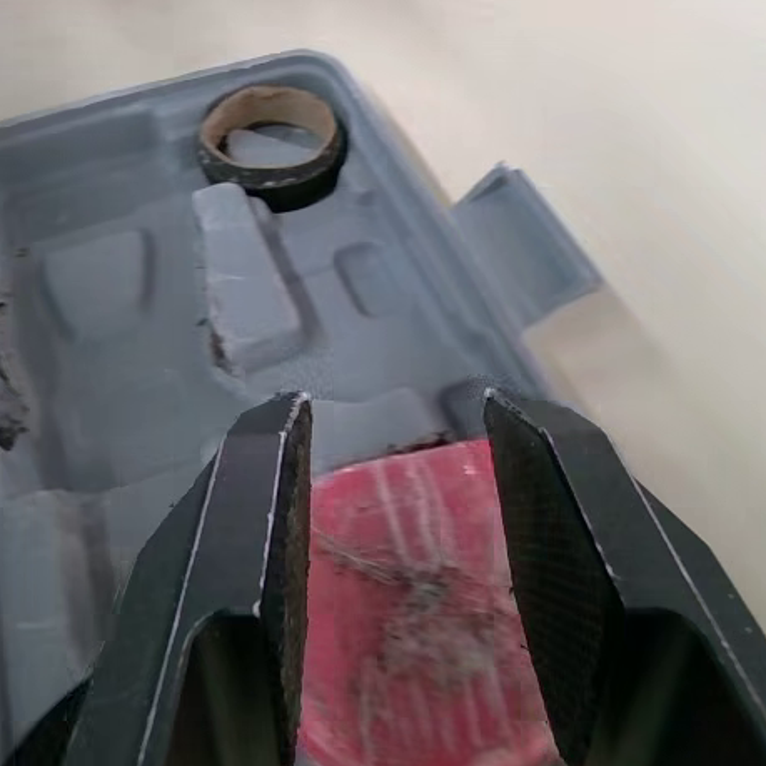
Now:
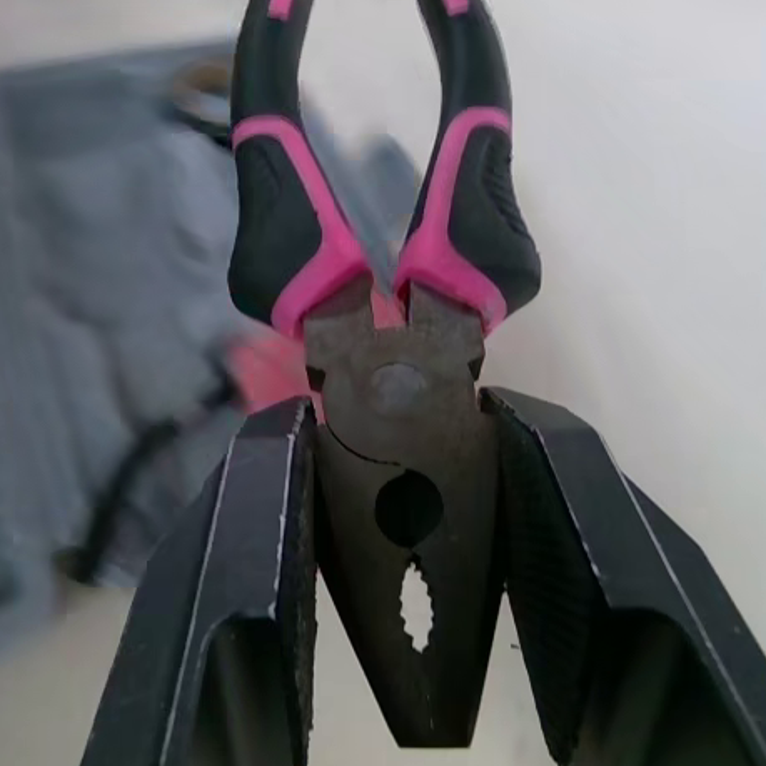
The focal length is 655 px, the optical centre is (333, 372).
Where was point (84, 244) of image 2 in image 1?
[76, 355]
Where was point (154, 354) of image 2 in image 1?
hidden
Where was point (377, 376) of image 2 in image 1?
moved
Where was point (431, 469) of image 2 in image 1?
moved
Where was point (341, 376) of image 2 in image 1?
moved
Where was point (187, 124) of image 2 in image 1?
[221, 175]
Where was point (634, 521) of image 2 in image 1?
on the gripper
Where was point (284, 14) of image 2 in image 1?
moved
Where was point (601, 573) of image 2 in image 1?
on the gripper
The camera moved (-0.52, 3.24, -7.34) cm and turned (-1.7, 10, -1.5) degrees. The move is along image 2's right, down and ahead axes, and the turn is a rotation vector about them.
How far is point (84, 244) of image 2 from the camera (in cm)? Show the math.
Same point in image 1: (76, 355)
Lens distortion: small
Without the rotation = (76, 355) rotated by (1.7, -10, 1.5) degrees = (-67, 324)
Disparity in x = -67 - 84 = -151 px
Pixels from centre = -67 - 333 = -400 px
Depth = (focal length * move right - pixels from centre * move ahead) / disparity = (655 * (-0.52) - (-400) * (-7.34)) / (-151) = (-340.6 - 2936) / (-151) = -3276.6 / (-151) = 21.7 cm
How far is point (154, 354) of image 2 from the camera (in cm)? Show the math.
Same point in image 1: hidden, so can't triangulate
Depth ~ 19.9 cm
